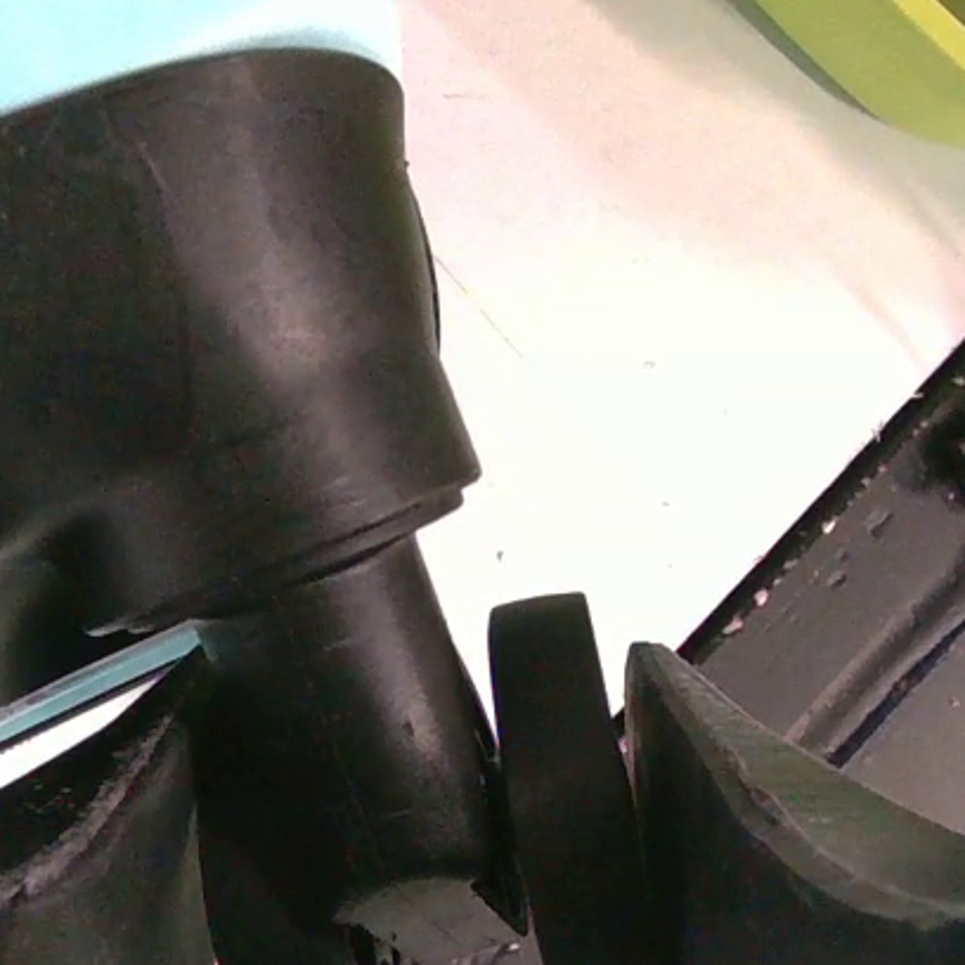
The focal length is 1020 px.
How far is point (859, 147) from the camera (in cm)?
33.5
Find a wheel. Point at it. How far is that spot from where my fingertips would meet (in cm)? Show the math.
Where the fingertips would meet: at (450, 659), depth ≈ 14.9 cm
Wheel: at (568, 847), depth ≈ 11.6 cm
Ahead = object depth - fingertip depth = 11.6 - 14.9 = -3.3 cm
Right of the fingertips ≈ 1.4 cm
Down from the fingertips ≈ 1.8 cm
Straight-line distance = √(ahead² + right² + down²) = √((-3.3)² + 1.4² + 1.8²) = 4.0 cm
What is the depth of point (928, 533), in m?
0.34
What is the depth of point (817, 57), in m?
0.32
